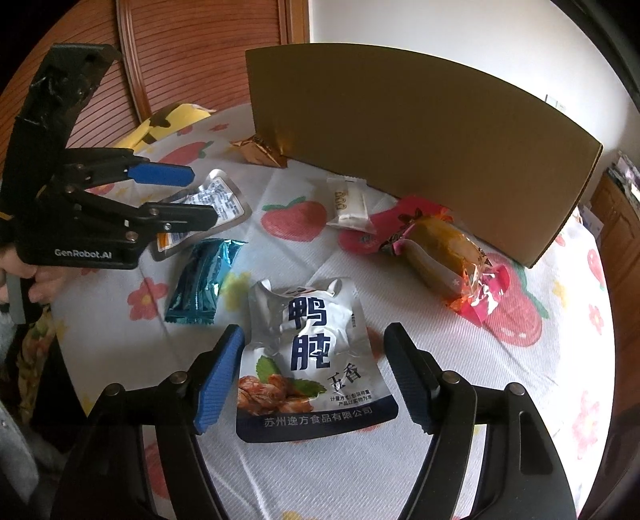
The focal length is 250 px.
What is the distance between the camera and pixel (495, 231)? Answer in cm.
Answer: 14.8 centimeters or so.
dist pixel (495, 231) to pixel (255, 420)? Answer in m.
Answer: I get 0.193 meters.
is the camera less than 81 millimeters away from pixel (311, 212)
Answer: no
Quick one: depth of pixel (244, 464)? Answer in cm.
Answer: The depth is 8.0 centimeters.
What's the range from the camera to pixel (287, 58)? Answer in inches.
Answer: Somewhere near 5.9 inches.
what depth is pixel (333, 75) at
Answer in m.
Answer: Its depth is about 0.143 meters.
